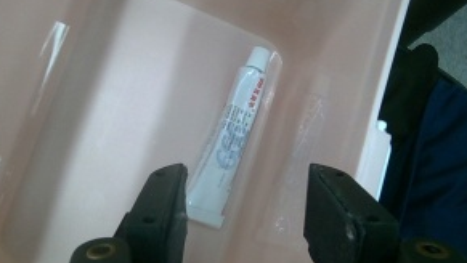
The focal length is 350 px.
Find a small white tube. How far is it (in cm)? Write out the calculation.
Pixel: (238, 130)
Edges: (199, 220), (255, 46)
Size in pixels = √((255 − 199)² + (220 − 46)²) = 183 px
Physical size ≈ 13.3 cm
Depth = focal length × physical size / size in pixels = 350 × 13.3 / 183 = 25.4 cm
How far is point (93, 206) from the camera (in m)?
0.230
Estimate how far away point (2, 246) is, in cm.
21.7
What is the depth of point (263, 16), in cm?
24.2
